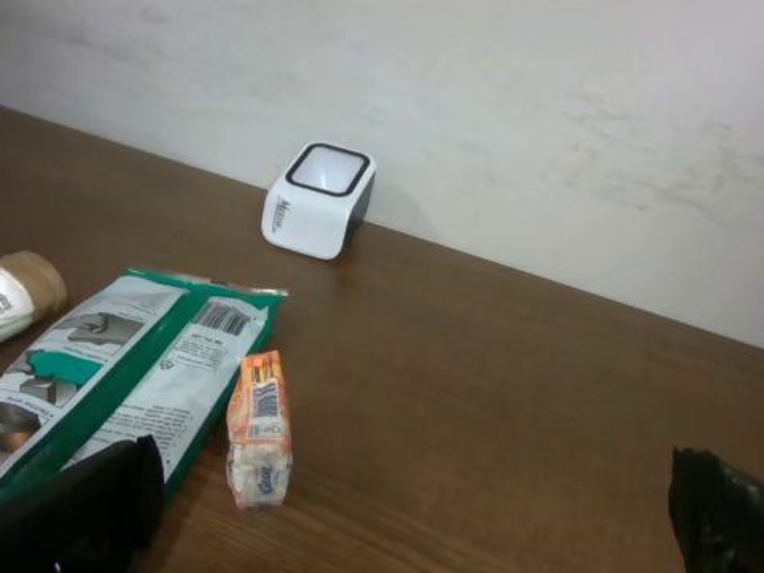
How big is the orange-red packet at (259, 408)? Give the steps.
Actual size ≈ 8.3 cm
Edge pixels: (259, 354), (259, 503)
Size in the image = 503 - 354 = 149 px
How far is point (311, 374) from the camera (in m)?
0.385
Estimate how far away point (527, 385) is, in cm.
43.1
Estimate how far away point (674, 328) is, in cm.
58.5
